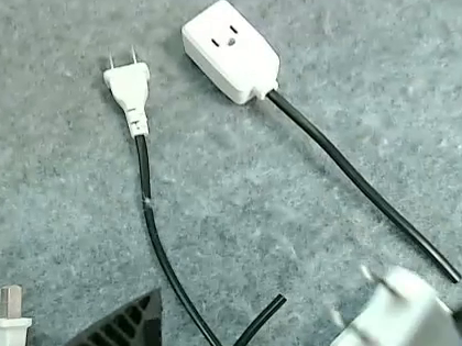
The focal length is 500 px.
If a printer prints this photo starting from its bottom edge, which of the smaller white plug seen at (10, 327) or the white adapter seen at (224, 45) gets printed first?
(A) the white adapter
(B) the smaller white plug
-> (B)
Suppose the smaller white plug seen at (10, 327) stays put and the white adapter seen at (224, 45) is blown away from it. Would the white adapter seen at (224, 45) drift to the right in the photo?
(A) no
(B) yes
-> (B)
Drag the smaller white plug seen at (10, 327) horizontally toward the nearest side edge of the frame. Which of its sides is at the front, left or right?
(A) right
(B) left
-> (B)
